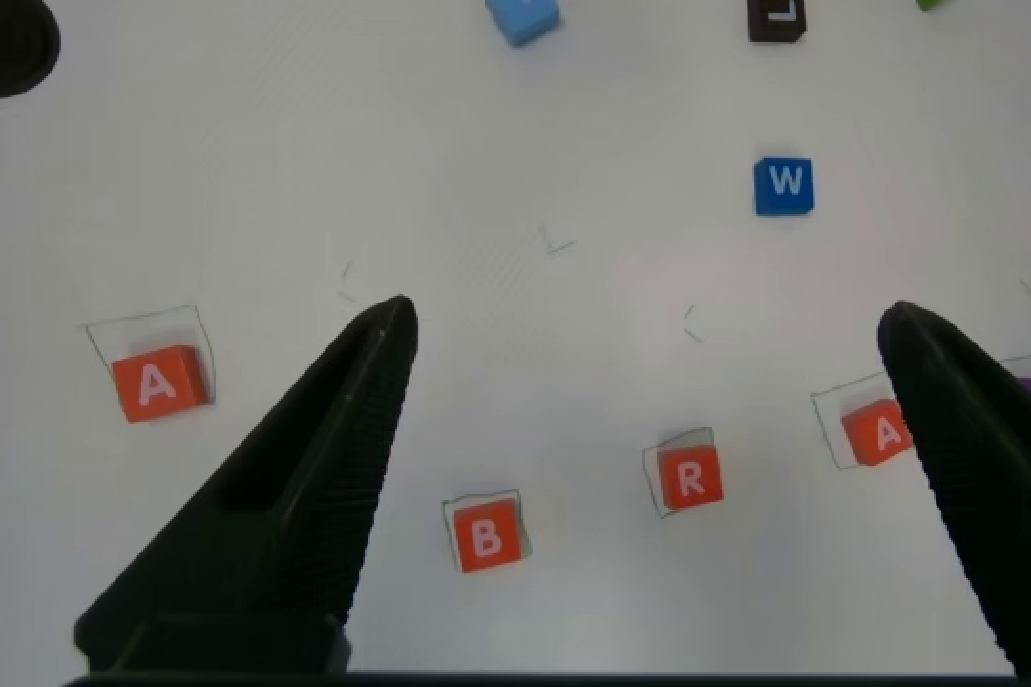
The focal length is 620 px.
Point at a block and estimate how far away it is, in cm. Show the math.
Location: (159, 378)
Edges: (152, 353), (167, 413)
Size in the image = √((167 - 152)² + (413 - 353)²) = 62 px
Actual size ≈ 2.8 cm
Distance = focal length · actual size / size in the image = 620 · 2.8 / 62 = 28.0 cm
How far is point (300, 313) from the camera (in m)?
0.309
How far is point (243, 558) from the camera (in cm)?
6.8
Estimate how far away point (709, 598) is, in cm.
34.0
